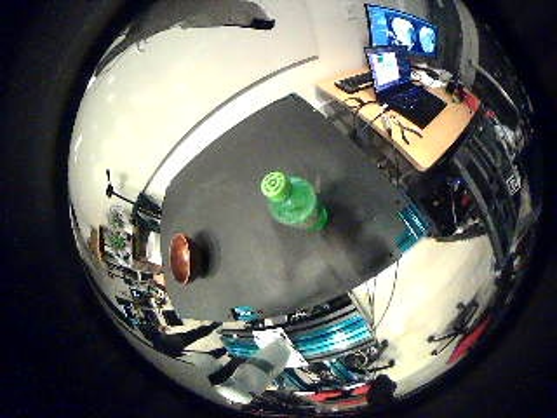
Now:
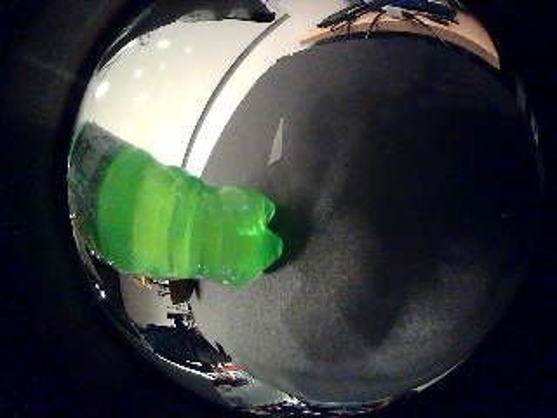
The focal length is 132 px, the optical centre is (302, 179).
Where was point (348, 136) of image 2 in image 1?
[344, 194]
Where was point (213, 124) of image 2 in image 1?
[219, 122]
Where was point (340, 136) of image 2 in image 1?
[342, 193]
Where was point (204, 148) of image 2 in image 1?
[202, 140]
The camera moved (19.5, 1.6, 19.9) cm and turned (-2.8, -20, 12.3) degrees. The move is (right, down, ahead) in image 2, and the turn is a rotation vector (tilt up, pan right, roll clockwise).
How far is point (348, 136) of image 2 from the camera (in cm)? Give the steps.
Same point in image 1: (344, 194)
Lens distortion: small
Without the rotation = (344, 194) rotated by (2.8, 20, -12.3) degrees = (405, 173)
Disparity in x = 405 - 348 = 57 px
Pixels from centre = 405 - 302 = 103 px
Depth = (focal length · move right - pixels from centre · move ahead) / disparity = (132 · 19.5 - 103 · 19.9) / 57 = (2574 - 2049.7) / 57 = 524.3 / 57 = 9.2 cm
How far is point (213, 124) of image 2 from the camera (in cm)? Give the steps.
Same point in image 1: (219, 122)
Lens distortion: too large to triangulate
Estimated depth ≈ 62.6 cm
